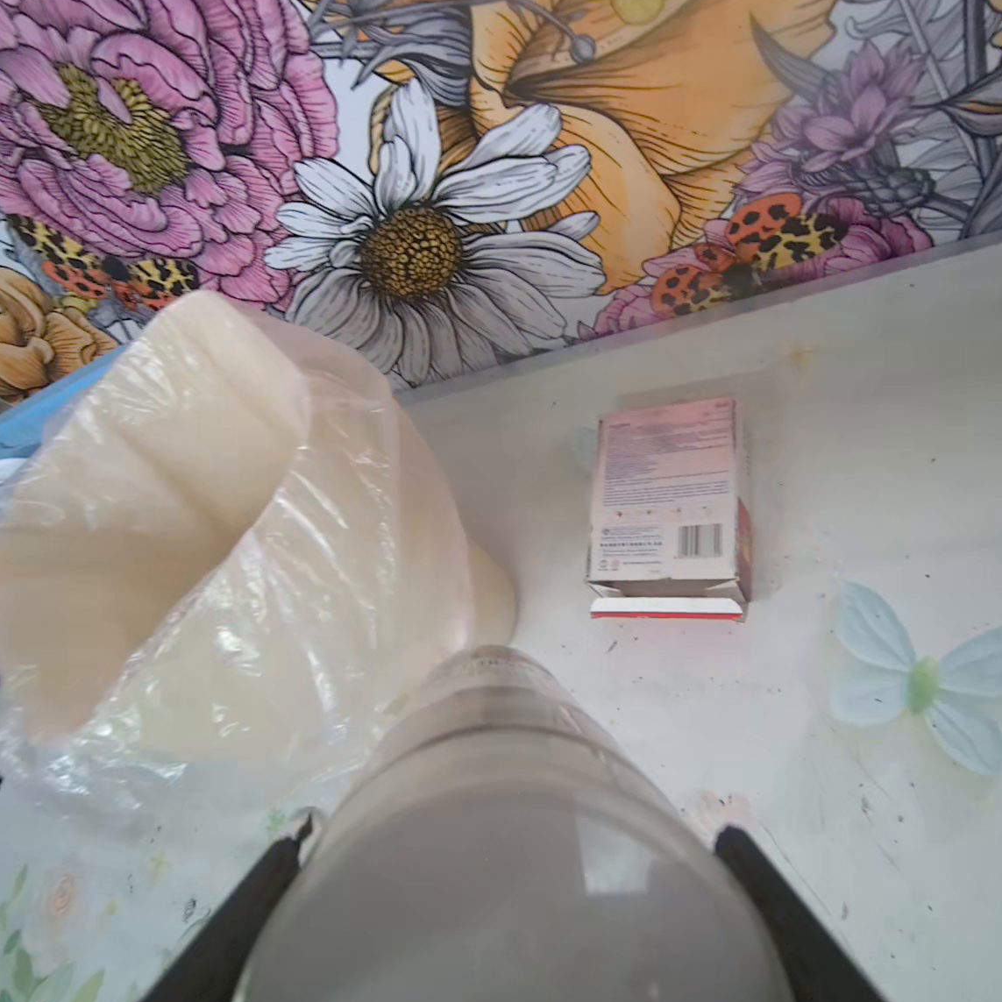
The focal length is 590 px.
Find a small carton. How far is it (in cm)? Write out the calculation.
Location: (672, 525)
Opposite edges: (667, 616), (673, 404)
Size in pixels = sqrt((673 - 667)**2 + (616 - 404)**2) = 212 px
True size ~ 15.0 cm
Depth = focal length * true size / size in pixels = 590 * 15.0 / 212 = 41.7 cm
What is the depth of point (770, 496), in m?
0.429
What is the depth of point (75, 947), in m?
0.558
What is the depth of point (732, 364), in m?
0.485
